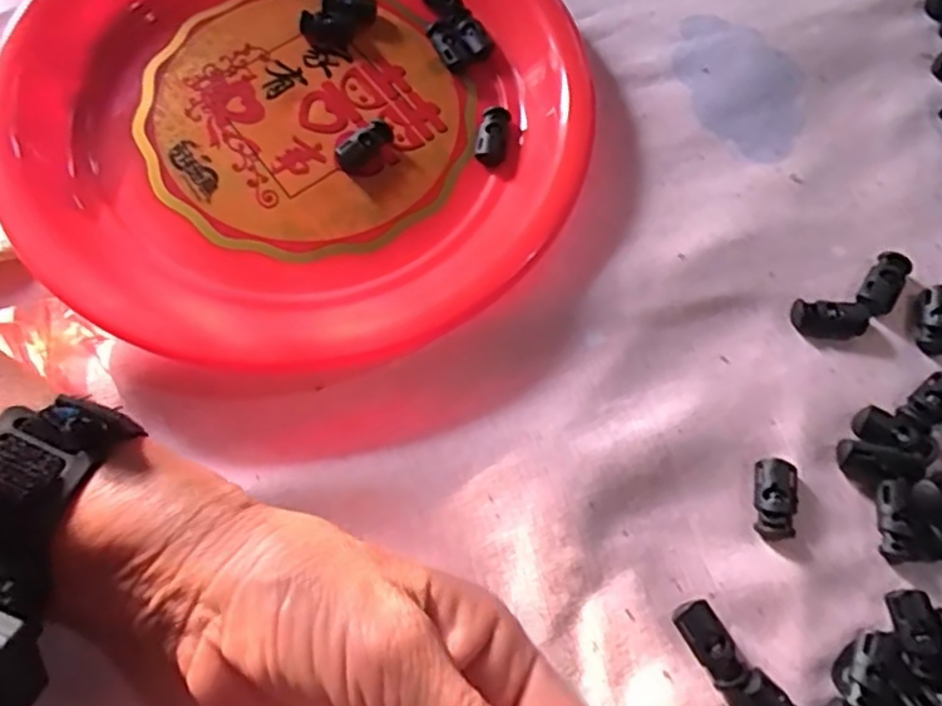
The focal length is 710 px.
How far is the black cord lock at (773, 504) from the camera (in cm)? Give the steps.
Endpoints: (775, 457), (775, 541)
Actual size ≈ 3.1 cm
Size in pixels = 541 - 457 = 84 px
Depth = focal length × actual size / size in pixels = 710 × 3.1 / 84 = 26.2 cm
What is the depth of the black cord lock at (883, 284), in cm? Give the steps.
Endpoints: (902, 254), (870, 316)
Actual size ≈ 2.9 cm
Size in pixels = √((902 - 870)² + (316 - 254)²) = 70 px
Depth = focal length × actual size / size in pixels = 710 × 2.9 / 70 = 29.4 cm
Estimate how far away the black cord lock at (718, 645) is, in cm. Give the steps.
Endpoints: (685, 603), (743, 690)
Actual size ≈ 3.5 cm
Size in pixels = √((743 - 685)² + (690 - 603)²) = 105 px
Depth = focal length × actual size / size in pixels = 710 × 3.5 / 105 = 23.7 cm
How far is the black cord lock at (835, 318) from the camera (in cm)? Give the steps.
Endpoints: (789, 319), (870, 322)
Actual size ≈ 3.3 cm
Size in pixels = √((870 - 789)² + (322 - 319)²) = 81 px
Depth = focal length × actual size / size in pixels = 710 × 3.3 / 81 = 28.9 cm
